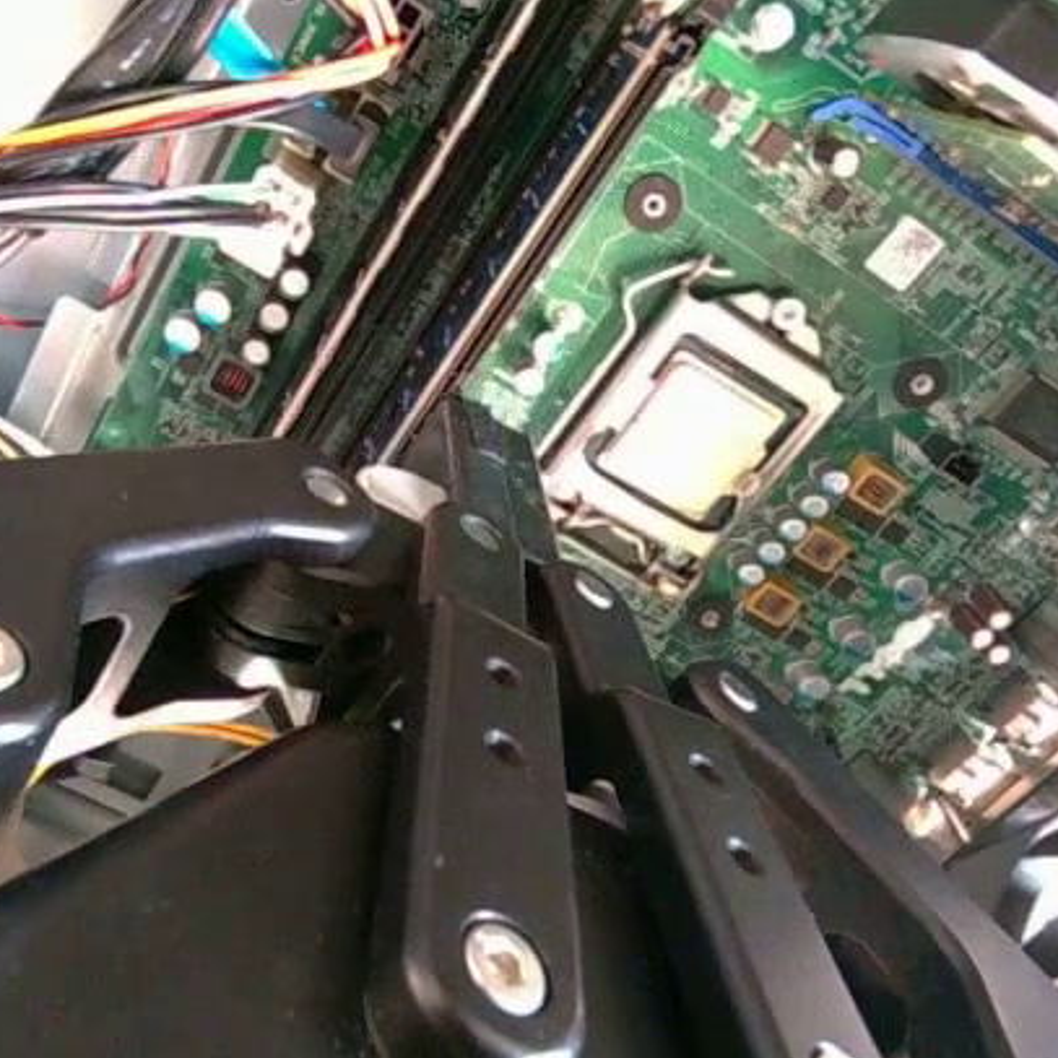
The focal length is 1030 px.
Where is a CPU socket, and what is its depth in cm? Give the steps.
Pixel: (700, 409)
Edges: (578, 540), (774, 331)
Size in pixels = √((774 − 578)² + (540 − 331)²) = 287 px
Real size ≈ 6.6 cm
Depth = focal length × real size ÷ size in pixels = 1030 × 6.6 ÷ 287 = 23.7 cm
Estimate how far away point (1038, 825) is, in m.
0.22
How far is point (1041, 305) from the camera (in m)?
0.22
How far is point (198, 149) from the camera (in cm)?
22.4
